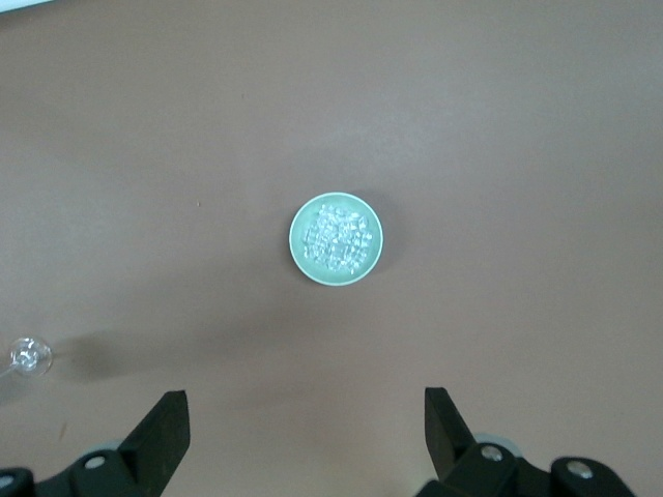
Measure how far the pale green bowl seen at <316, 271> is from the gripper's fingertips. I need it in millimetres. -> About 444 mm straight-line.
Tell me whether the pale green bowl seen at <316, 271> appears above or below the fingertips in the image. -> In the image, the pale green bowl seen at <316, 271> is above the fingertips.
